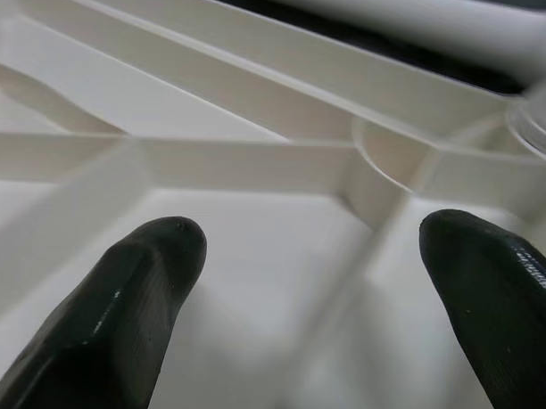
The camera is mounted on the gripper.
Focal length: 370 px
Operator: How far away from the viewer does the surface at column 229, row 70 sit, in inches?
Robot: 7.8 inches
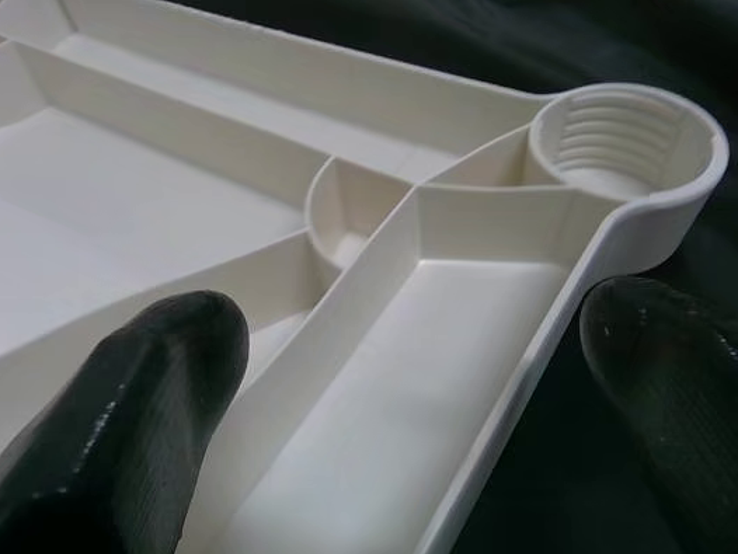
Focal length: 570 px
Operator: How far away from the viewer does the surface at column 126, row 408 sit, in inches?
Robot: 2.4 inches
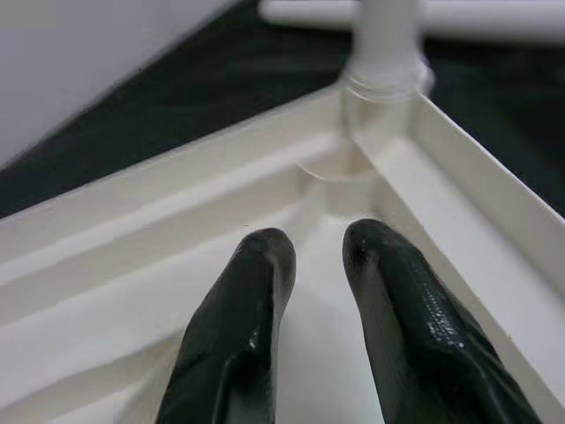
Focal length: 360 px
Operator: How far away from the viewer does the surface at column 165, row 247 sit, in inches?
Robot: 7.7 inches
